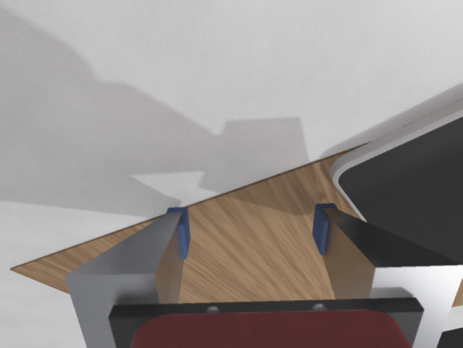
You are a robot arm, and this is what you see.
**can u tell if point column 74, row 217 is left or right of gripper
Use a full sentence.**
To grasp point column 74, row 217, the jaws have to slide left.

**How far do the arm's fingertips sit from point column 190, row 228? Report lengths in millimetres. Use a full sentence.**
Measured at the fingertips, my distance to point column 190, row 228 is 38 mm.

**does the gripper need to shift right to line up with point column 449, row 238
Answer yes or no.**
Yes

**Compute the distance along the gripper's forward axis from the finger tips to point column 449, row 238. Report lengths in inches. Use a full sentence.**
For the fingertips to be even with point column 449, row 238, the arm must advance 0.5 in.

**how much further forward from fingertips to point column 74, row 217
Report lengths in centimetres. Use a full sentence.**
The remaining forward travel before the fingers are even with point column 74, row 217 is 0.5 cm.

